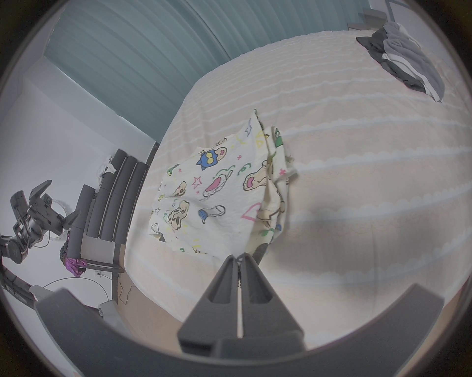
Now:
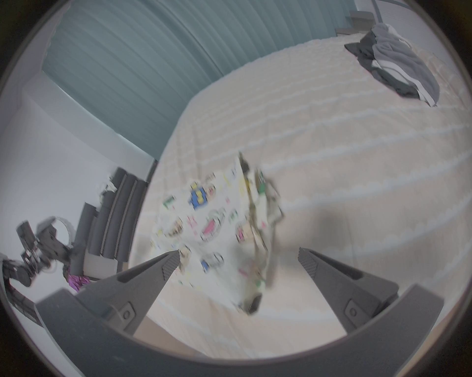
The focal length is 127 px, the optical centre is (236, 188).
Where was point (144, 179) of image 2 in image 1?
[145, 161]
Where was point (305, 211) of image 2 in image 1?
[320, 173]
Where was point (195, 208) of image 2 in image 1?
[204, 168]
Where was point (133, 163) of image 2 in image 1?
[135, 145]
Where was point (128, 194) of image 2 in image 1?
[128, 176]
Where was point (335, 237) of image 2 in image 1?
[351, 198]
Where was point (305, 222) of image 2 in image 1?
[320, 183]
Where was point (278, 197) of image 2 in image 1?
[292, 159]
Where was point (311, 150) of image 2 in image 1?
[324, 121]
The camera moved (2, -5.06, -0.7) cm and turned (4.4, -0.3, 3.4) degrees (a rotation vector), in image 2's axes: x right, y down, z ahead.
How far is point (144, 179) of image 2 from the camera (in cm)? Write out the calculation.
Same point in image 1: (145, 161)
Lens distortion: too large to triangulate
Depth ≈ 177.5 cm
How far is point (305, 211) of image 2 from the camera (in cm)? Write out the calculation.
Same point in image 1: (320, 173)
Lens distortion: too large to triangulate
Depth ≈ 16.9 cm
